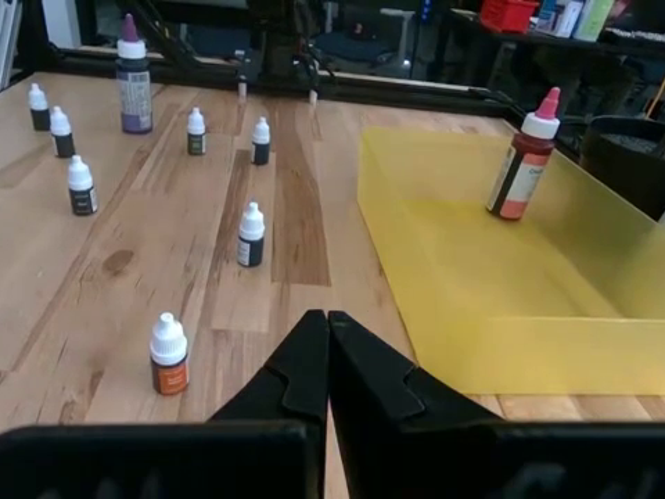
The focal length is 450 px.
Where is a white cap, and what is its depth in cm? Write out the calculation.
Position in the image: (166, 340)
Edge pixels: (168, 312), (168, 365)
Size in the image = 365 - 312 = 53 px
Real size ≈ 2.7 cm
Distance from the camera = focal length × real size / size in the image = 450 × 2.7 / 53 = 22.9 cm
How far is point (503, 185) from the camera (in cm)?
42.5
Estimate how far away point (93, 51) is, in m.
0.727
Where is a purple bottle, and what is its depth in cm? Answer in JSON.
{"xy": [133, 76], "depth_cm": 48.6}
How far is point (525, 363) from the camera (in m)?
0.242
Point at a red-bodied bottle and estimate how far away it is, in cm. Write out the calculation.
Position in the image: (531, 150)
Edge pixels: (501, 216), (558, 88)
Size in the image = √((558 - 501)² + (216 - 88)²) = 140 px
Real size ≈ 12.4 cm
Distance from the camera = focal length × real size / size in the image = 450 × 12.4 / 140 = 39.9 cm
